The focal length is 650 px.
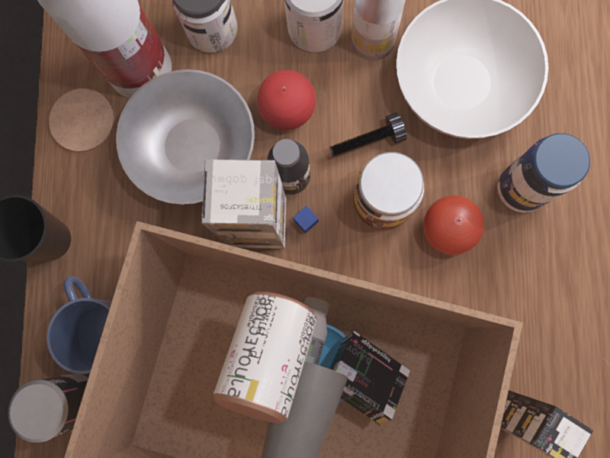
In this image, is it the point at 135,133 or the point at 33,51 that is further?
the point at 33,51

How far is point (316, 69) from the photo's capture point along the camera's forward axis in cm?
88.2

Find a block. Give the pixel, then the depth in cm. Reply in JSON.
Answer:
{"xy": [306, 219], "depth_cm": 82.8}

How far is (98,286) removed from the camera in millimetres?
847

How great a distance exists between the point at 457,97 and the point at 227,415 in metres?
0.509

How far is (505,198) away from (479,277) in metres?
0.105

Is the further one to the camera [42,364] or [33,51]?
[33,51]

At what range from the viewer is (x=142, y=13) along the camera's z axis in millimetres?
752

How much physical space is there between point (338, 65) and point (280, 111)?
0.129 meters

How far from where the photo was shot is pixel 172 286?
81.3 cm

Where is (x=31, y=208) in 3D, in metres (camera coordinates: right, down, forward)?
(-0.338, -0.025, 0.805)

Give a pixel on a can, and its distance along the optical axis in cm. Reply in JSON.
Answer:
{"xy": [266, 357], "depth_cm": 60.5}

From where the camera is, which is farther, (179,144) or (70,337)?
(179,144)

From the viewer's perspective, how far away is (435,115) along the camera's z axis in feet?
2.800

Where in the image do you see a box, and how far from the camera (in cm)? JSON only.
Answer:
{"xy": [245, 203], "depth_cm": 65.4}

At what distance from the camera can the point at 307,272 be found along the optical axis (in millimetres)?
621

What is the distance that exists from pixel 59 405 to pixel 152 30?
450 millimetres

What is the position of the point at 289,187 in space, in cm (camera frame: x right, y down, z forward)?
(-1.9, -5.2, 81.2)

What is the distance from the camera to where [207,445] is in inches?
31.90

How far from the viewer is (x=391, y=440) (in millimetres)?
805
